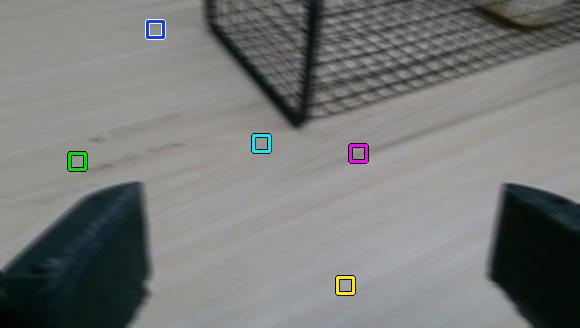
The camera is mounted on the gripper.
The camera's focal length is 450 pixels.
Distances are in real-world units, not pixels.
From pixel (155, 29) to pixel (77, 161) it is 15 centimeters.
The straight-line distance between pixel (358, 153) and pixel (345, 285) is 8 centimeters.
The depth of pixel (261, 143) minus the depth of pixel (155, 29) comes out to -9 centimeters.
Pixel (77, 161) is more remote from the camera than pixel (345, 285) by 5 centimeters.
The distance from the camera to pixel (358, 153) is 25 centimeters.
